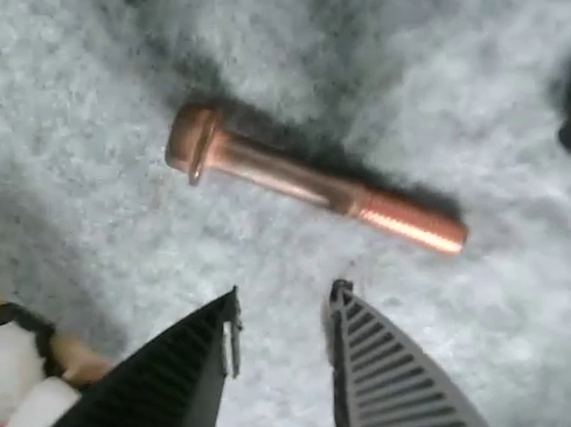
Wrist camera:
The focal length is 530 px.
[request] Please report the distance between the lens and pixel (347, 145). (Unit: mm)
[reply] 128
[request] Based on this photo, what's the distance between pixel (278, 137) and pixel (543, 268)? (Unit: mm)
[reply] 75
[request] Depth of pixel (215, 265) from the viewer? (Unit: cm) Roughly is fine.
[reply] 15
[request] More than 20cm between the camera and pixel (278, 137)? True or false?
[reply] False
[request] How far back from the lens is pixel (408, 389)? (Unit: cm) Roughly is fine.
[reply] 9
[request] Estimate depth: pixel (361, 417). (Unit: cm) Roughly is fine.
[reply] 9
